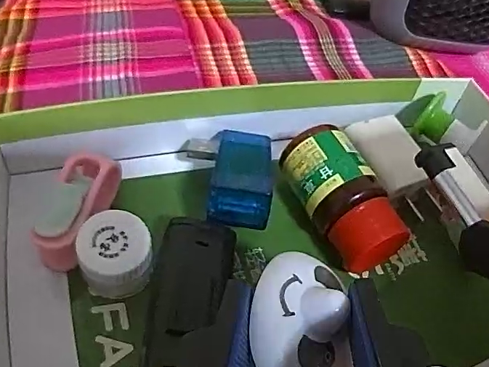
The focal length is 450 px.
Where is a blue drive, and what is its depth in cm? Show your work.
Pixel: (239, 176)
Edges: (210, 176), (274, 183)
Size in pixels = sqrt((274 - 210)^2 + (183 - 176)^2) = 64 px
Physical size ≈ 2.3 cm
Depth = focal length * physical size / size in pixels = 450 * 2.3 / 64 = 16.2 cm
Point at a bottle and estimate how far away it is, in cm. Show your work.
Pixel: (341, 192)
Edges: (309, 221), (375, 174)
Size in pixels = sqrt((375 - 309)^2 + (221 - 174)^2) = 81 px
Physical size ≈ 3.1 cm
Depth = focal length * physical size / size in pixels = 450 * 3.1 / 81 = 17.2 cm
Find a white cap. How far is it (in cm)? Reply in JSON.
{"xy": [114, 246], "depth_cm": 13.9}
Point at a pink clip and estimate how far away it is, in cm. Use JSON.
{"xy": [74, 206], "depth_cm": 14.2}
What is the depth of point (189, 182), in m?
0.19
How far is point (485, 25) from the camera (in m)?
0.29
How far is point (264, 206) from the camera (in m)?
0.15
